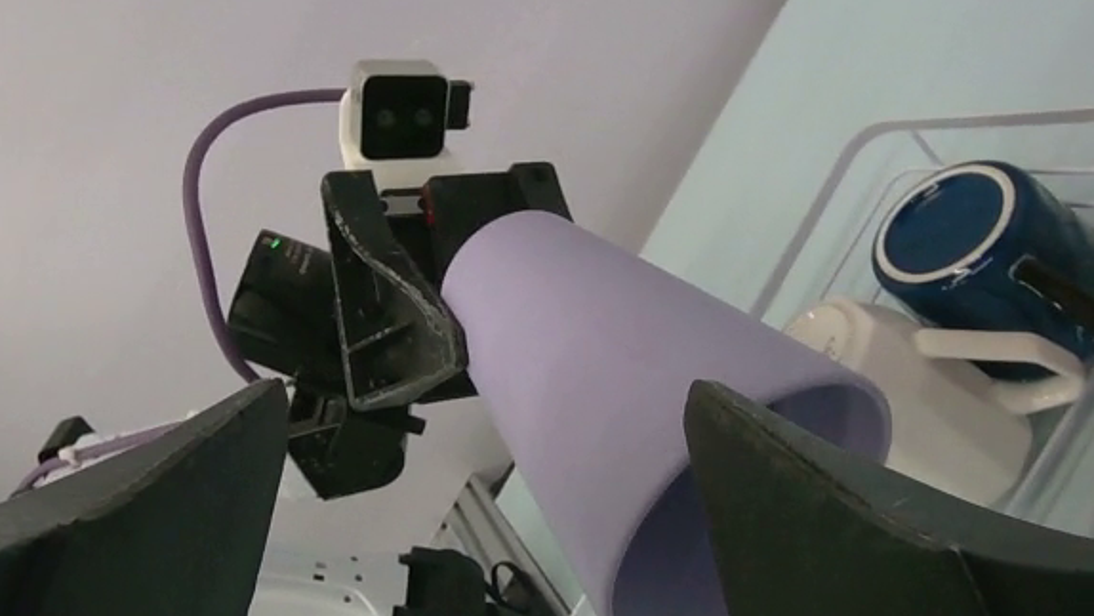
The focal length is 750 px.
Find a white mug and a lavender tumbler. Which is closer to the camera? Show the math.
White mug: at (961, 431), depth ≈ 35.1 cm
Lavender tumbler: at (591, 342), depth ≈ 19.3 cm
Comparison: 19.3 < 35.1
Closer to the camera: lavender tumbler
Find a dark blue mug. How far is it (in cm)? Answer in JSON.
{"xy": [982, 252], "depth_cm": 33.9}
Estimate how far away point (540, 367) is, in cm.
20.1
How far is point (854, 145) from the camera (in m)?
0.445
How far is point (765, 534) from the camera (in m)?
0.106
